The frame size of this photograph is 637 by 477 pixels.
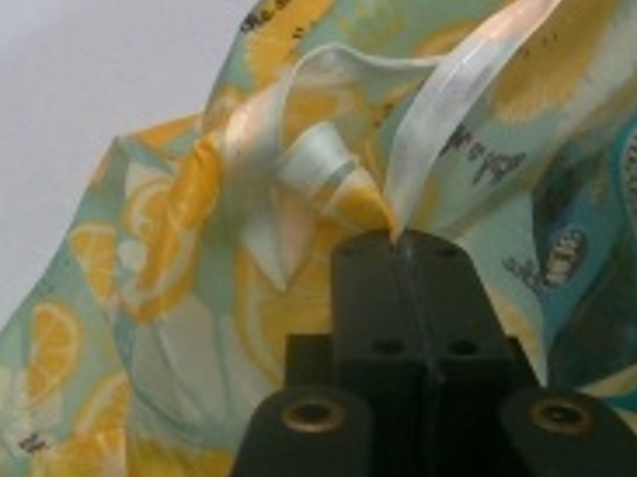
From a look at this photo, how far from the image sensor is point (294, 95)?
0.401 feet

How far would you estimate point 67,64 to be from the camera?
0.29 metres

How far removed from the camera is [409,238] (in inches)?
4.72

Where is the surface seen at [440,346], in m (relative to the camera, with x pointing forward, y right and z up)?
(0.082, 0.013, -0.012)

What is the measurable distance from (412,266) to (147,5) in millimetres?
234

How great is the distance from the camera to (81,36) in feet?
0.96

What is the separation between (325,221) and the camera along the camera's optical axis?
0.12m

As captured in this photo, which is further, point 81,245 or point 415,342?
point 81,245

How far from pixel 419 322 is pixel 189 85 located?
227mm

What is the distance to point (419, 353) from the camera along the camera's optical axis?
82 millimetres

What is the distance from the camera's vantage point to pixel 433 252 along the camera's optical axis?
11.2cm

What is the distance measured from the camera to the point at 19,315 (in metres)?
0.24

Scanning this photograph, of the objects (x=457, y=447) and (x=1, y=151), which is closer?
(x=457, y=447)

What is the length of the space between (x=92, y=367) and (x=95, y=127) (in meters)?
0.10

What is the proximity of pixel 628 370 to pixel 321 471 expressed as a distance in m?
0.08

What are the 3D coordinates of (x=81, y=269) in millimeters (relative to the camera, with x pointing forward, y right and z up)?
(244, -76, -10)

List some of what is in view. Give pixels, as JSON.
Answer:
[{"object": "pale strap", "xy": [489, 74]}]

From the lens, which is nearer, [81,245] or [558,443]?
[558,443]
